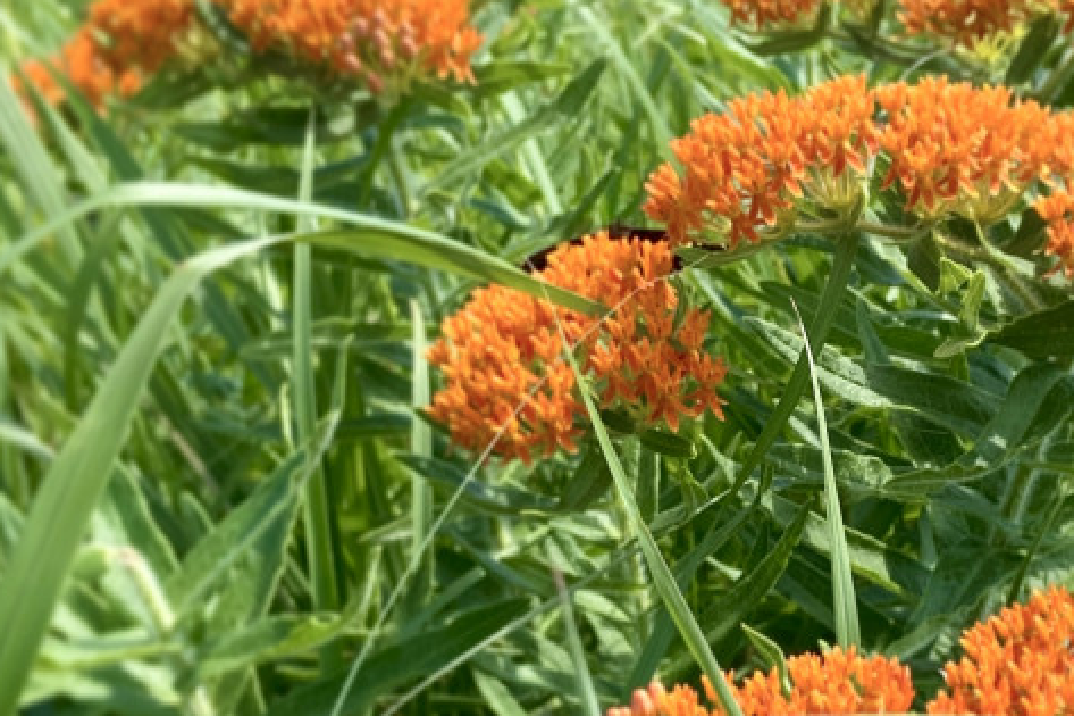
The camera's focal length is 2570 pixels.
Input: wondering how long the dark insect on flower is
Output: 2.4 centimeters.
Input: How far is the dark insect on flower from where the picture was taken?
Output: 42.2 centimeters.
